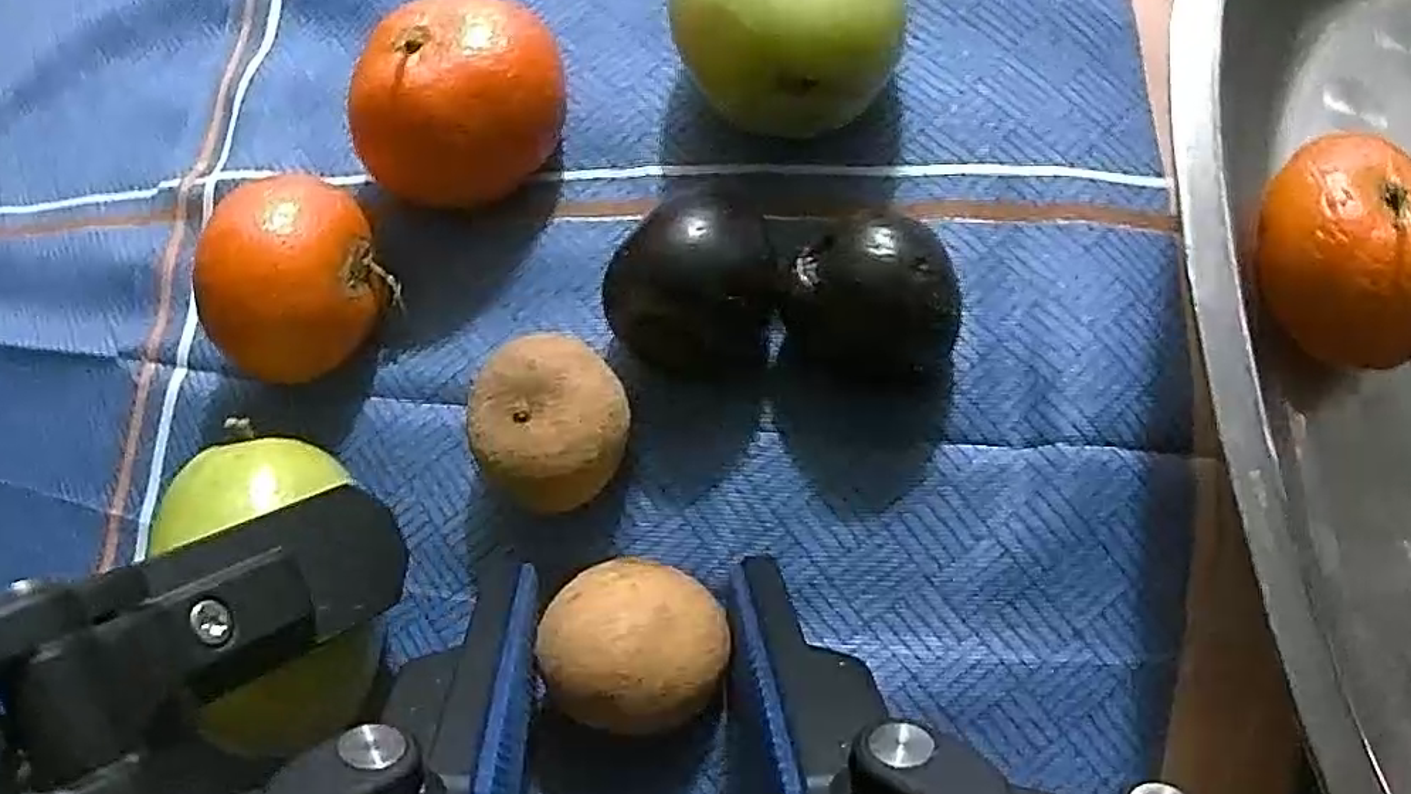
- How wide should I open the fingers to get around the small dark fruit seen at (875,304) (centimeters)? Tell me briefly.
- About 2.5 cm.
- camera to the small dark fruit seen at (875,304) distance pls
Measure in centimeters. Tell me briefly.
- Estimated at 11.3 cm.
